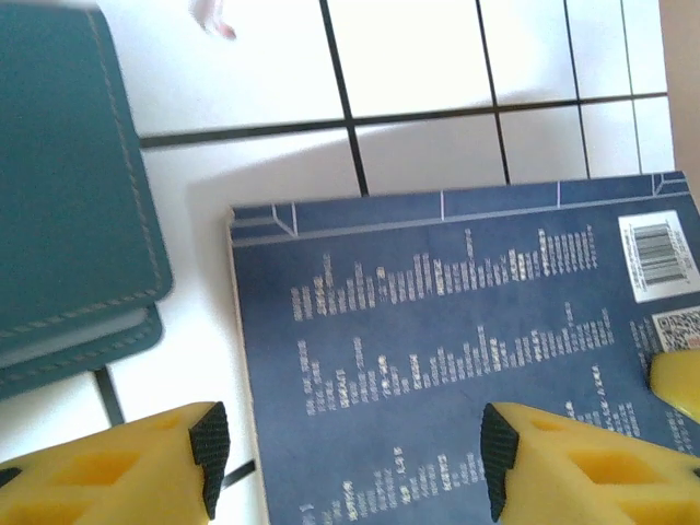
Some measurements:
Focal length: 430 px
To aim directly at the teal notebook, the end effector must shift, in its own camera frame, up.
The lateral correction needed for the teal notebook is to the left.
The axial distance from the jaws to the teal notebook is 1.2cm.
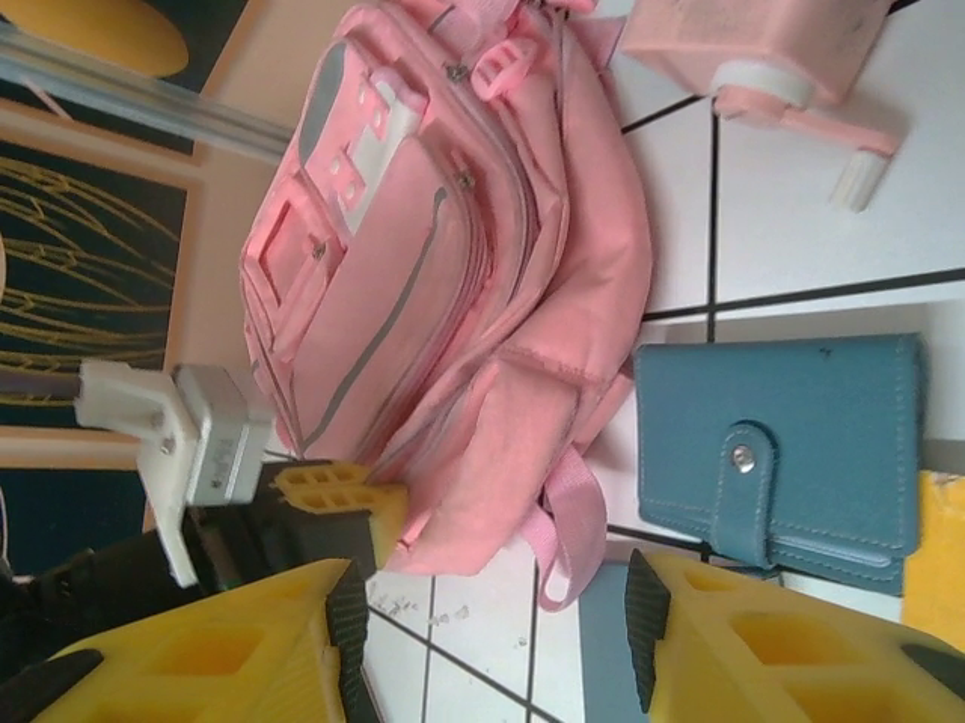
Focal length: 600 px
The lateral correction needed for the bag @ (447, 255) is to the left.
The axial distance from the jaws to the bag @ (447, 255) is 23.3cm.
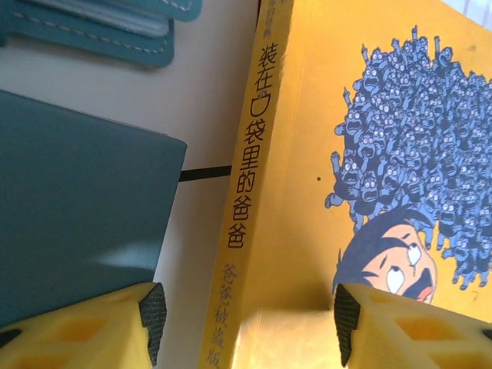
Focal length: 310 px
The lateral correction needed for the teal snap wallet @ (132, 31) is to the left.
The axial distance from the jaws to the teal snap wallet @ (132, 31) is 2.0cm.
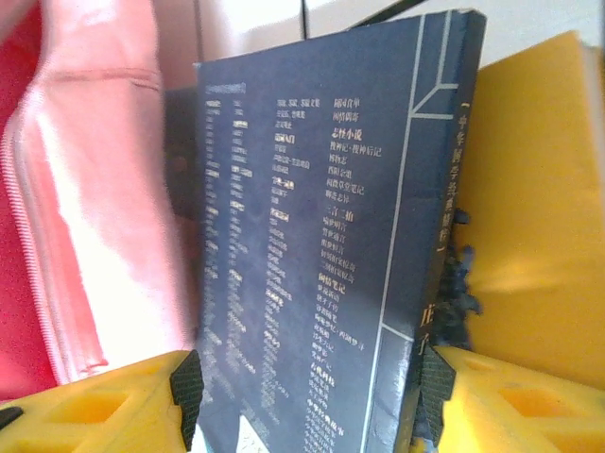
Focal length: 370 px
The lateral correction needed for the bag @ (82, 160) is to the left.
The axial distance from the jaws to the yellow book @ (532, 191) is 1.0cm.
